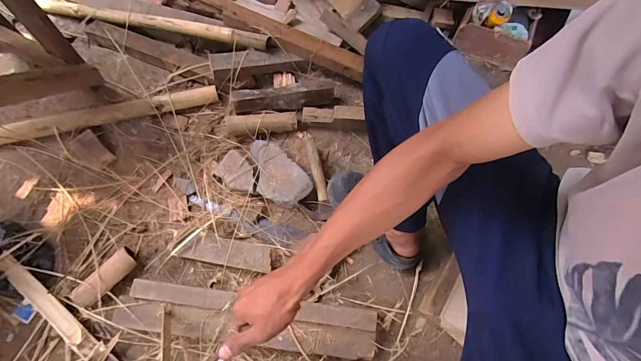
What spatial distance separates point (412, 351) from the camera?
2.459 feet

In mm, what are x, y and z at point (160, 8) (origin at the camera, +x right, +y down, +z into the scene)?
(-462, -496, 974)

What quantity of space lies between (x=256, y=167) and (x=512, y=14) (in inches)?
33.39

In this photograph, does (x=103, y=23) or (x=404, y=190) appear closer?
(x=404, y=190)

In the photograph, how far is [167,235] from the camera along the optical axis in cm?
82.1

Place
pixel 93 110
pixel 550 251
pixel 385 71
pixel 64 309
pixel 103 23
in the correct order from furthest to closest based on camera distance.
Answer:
pixel 103 23 → pixel 93 110 → pixel 64 309 → pixel 385 71 → pixel 550 251

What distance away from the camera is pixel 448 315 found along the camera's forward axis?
545mm

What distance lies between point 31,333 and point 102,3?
89.9 cm

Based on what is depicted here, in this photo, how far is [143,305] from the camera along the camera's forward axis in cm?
72.4

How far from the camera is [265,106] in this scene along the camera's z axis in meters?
0.91

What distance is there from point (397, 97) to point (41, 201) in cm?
87.8

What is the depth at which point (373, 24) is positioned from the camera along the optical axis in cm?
106.7

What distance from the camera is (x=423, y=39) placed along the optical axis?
0.48m

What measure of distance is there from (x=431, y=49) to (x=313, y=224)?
0.49 meters

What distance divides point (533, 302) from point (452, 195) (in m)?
0.15

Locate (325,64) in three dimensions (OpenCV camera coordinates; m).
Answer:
(0.015, -0.323, 0.938)

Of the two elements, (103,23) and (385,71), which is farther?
(103,23)

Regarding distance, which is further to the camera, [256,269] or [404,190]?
[256,269]

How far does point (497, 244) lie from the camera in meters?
0.41

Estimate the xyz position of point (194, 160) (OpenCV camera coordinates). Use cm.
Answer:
(-32.7, -5.1, 87.7)

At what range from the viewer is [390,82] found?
497 millimetres

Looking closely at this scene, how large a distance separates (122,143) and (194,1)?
445 mm

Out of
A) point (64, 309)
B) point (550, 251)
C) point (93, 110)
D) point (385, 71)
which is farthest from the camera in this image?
point (93, 110)
